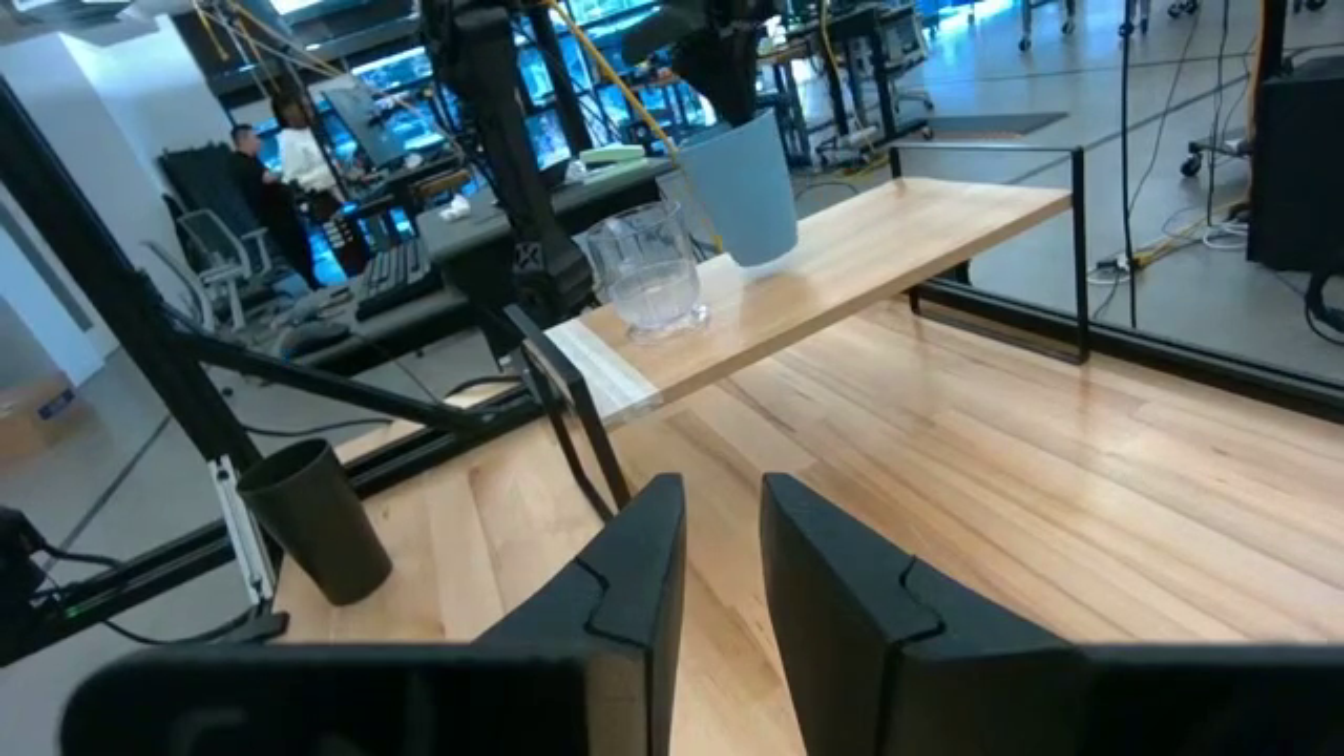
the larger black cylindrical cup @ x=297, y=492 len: 14.1 cm
